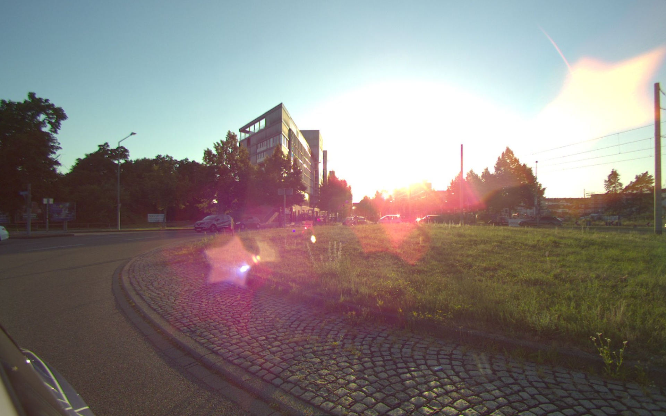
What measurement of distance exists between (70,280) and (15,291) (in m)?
1.07

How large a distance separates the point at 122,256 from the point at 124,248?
373 cm

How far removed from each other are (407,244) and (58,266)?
1091cm

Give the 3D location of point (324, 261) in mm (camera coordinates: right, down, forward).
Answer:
(-81, 1376, 8864)

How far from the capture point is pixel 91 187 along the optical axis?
190ft

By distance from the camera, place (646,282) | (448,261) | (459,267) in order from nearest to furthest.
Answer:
(646,282) < (459,267) < (448,261)

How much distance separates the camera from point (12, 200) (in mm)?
39882

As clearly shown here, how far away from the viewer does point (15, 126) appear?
4221cm

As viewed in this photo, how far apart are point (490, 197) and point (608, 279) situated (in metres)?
70.4

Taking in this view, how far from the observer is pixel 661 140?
1945 centimetres

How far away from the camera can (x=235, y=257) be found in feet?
31.6

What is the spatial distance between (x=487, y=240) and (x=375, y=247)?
4.22 meters

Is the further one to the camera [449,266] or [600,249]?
[600,249]

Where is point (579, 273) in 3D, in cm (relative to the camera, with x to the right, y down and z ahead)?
(465, 119, 639)

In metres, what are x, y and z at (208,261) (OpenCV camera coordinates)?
(-3.12, 1.39, 9.03)

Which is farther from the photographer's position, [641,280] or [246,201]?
[246,201]

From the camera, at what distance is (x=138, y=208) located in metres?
65.9

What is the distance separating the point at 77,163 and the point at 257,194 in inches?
1481

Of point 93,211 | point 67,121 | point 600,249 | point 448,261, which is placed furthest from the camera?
point 93,211

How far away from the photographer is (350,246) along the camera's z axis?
38.8 feet

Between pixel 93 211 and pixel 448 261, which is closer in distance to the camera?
pixel 448 261

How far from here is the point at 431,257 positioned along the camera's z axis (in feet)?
29.6

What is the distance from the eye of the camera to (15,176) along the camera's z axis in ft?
142
